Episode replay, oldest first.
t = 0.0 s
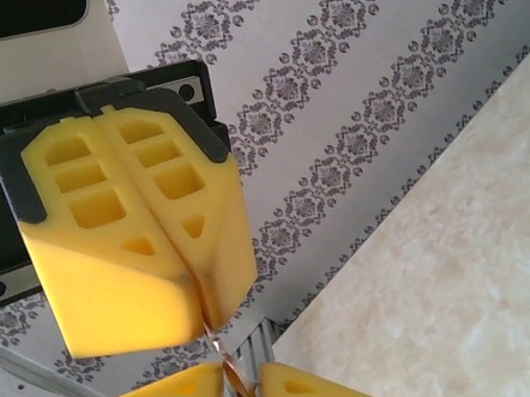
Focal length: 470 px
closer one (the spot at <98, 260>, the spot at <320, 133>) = the spot at <98, 260>
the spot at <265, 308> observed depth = 76.4 cm
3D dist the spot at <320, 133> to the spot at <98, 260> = 61.5 cm
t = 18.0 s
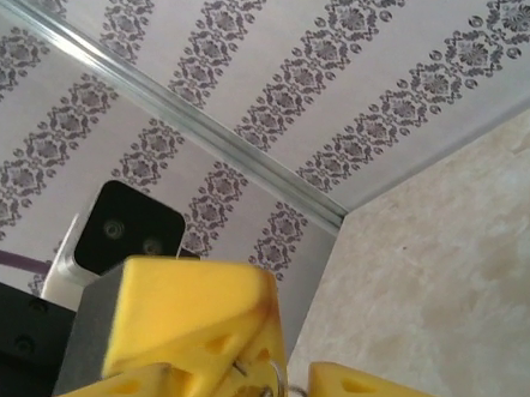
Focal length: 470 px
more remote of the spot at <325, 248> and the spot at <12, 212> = the spot at <325, 248>
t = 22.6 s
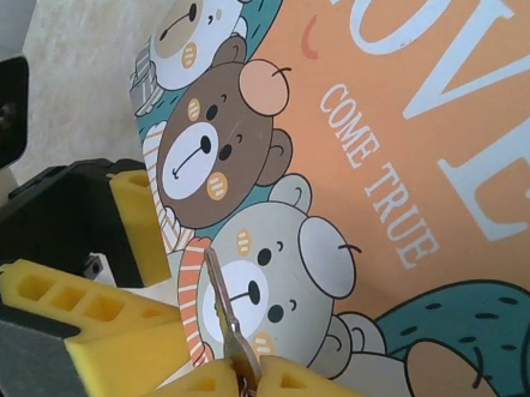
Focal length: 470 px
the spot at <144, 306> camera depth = 14.3 cm
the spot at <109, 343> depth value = 12.9 cm
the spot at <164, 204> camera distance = 14.9 cm
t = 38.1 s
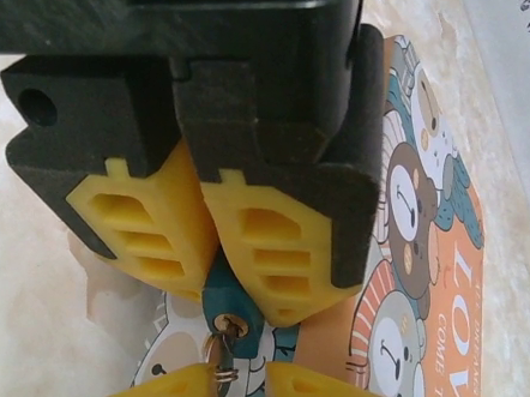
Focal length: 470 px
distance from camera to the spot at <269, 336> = 12.0 cm
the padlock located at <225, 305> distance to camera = 10.1 cm
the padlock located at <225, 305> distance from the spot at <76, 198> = 4.0 cm
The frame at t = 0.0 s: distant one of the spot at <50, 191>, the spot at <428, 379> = the spot at <428, 379>
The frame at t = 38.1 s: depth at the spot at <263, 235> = 7.9 cm
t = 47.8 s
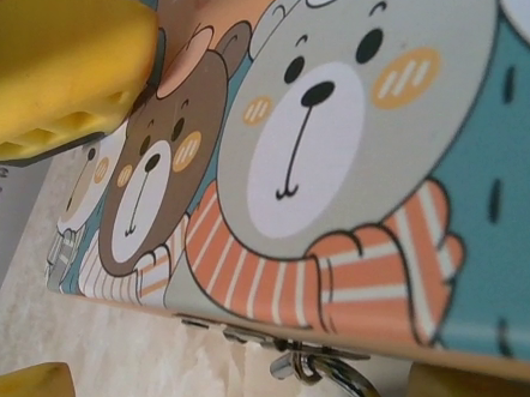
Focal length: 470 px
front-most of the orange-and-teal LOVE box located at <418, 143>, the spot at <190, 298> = the orange-and-teal LOVE box located at <418, 143>
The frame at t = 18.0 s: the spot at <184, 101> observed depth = 82.7 cm
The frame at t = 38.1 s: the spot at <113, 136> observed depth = 6.6 cm
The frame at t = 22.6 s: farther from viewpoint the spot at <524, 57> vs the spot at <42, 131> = the spot at <42, 131>
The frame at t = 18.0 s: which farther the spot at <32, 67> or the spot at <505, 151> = the spot at <32, 67>
